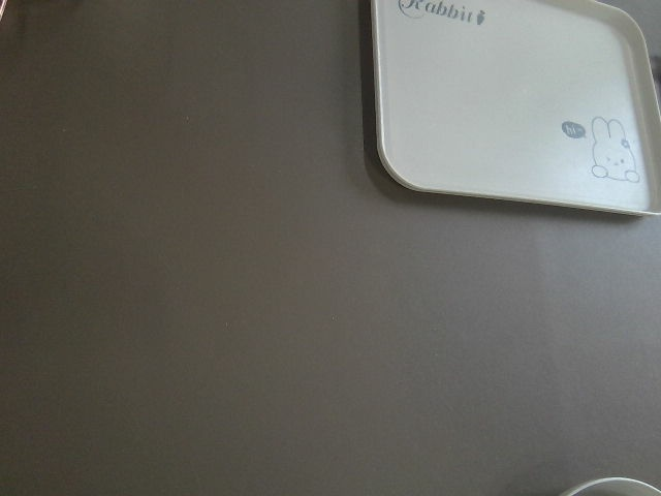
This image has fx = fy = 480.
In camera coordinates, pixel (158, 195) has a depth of 0.298 metres.
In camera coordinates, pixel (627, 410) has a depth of 0.388 metres.
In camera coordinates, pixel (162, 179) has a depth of 0.301 metres.
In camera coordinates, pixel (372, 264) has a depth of 0.338 metres.
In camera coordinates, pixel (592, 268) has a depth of 0.408 metres.
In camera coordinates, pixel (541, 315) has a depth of 0.379 metres.
